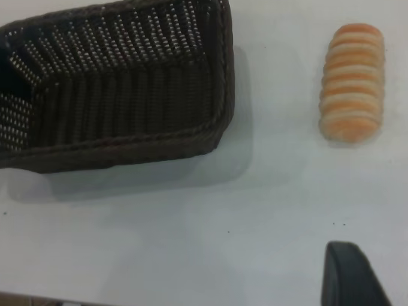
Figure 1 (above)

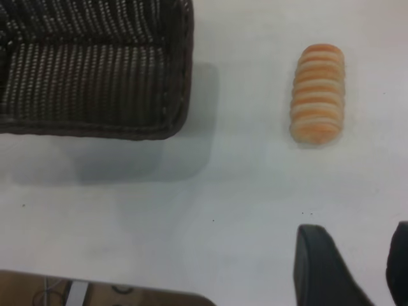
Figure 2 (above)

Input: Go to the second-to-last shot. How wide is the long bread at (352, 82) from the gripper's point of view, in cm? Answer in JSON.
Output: {"result_cm": 6.3}
